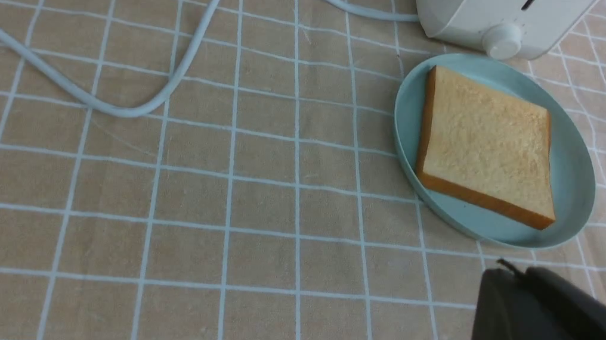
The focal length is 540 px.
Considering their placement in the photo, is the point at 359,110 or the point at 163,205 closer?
the point at 163,205

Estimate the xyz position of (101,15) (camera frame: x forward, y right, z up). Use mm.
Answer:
(391, -145, 112)

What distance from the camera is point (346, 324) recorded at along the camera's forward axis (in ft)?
1.139

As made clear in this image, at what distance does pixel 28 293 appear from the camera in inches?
11.40

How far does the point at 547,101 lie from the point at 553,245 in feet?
0.487

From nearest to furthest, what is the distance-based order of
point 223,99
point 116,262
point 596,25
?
1. point 116,262
2. point 223,99
3. point 596,25

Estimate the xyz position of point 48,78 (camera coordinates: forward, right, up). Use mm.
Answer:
(352, -165, 59)

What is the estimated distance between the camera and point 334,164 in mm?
402

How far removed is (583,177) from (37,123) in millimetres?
417

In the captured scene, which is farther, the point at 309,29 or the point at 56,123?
the point at 309,29

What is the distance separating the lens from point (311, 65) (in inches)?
17.39

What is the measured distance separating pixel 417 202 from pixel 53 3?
29.9cm

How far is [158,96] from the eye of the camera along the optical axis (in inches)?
14.67

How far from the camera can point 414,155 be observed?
1.373 ft

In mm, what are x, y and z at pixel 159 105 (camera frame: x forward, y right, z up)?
(372, -99, 44)

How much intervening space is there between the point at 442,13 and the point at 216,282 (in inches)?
11.32

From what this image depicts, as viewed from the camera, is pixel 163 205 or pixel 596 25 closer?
pixel 163 205

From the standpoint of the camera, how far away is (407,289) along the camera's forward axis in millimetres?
377

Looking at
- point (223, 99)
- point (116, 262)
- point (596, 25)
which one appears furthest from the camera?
point (596, 25)

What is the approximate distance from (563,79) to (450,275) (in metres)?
0.300

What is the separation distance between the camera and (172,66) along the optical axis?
39.3 cm

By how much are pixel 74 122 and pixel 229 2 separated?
0.552 feet

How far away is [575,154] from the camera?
0.462m
